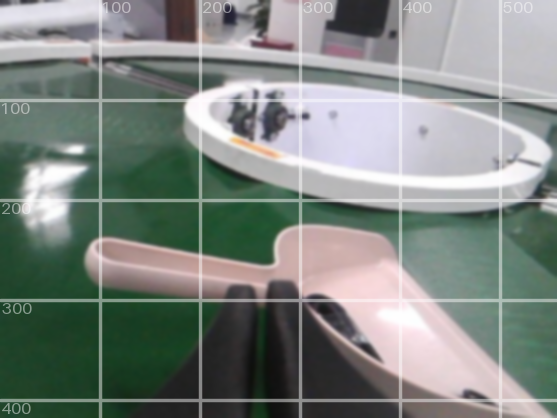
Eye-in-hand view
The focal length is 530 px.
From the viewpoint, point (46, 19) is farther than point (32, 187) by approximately 101.1 centimetres.
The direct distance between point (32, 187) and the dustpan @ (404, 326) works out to 41.0 centimetres.
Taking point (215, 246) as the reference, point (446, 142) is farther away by 58.4 centimetres.
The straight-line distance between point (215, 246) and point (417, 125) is 75.4 centimetres.
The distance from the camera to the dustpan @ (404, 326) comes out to 42.2 centimetres.
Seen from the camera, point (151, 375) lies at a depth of 33.6 centimetres.
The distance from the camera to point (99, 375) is 33.1 centimetres.
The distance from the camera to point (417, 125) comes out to 113.4 centimetres.
